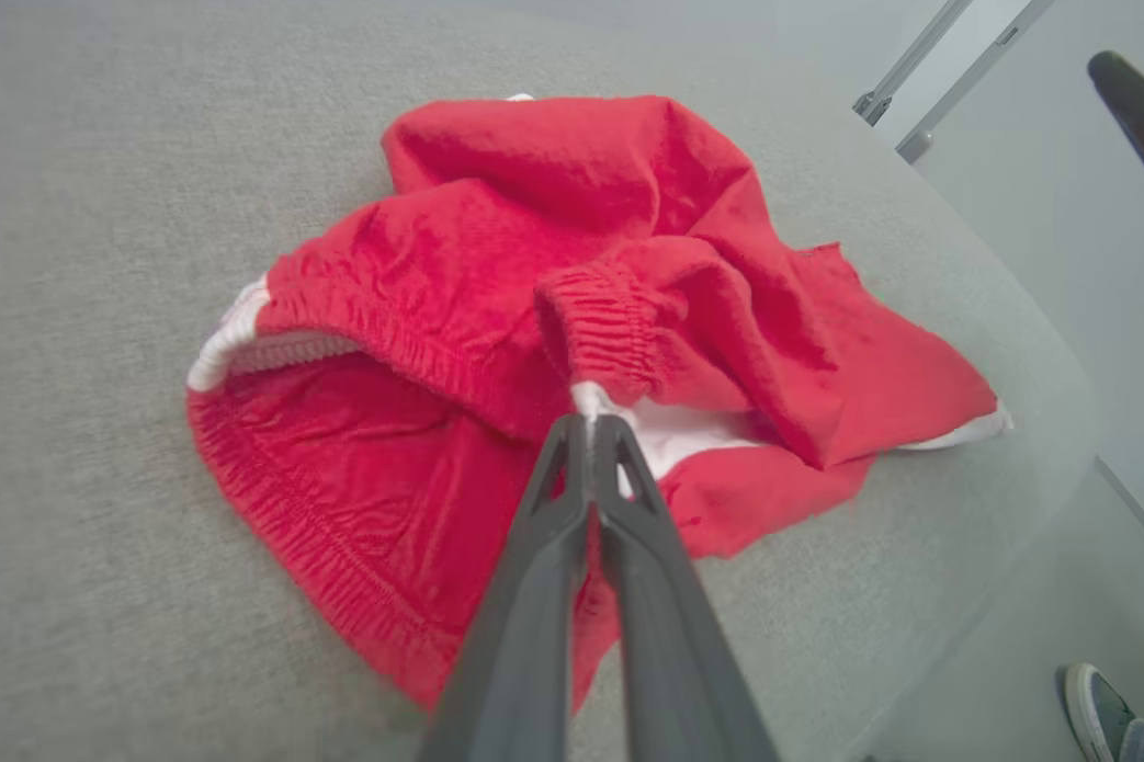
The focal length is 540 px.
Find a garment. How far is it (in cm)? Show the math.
Position in the image: (468, 283)
Edge pixels: (229, 500), (775, 237)
Size in the image = sqrt((775 - 229)**2 + (500 - 237)**2) = 606 px
Physical size ~ 19.3 cm
Depth = focal length * physical size / size in the image = 540 * 19.3 / 606 = 17.2 cm
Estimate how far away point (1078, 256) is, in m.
0.829
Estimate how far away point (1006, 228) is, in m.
0.912
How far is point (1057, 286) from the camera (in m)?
0.854
